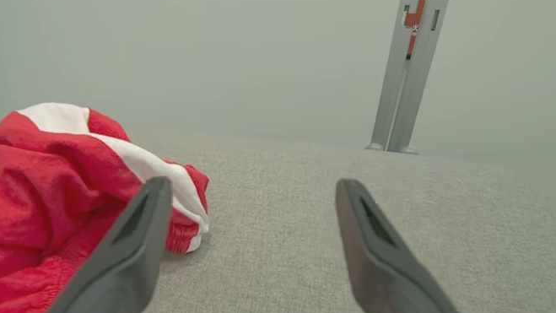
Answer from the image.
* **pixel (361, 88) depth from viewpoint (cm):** 81.0
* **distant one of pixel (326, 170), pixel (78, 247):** pixel (326, 170)
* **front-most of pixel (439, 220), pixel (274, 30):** pixel (439, 220)
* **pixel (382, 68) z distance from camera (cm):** 79.3
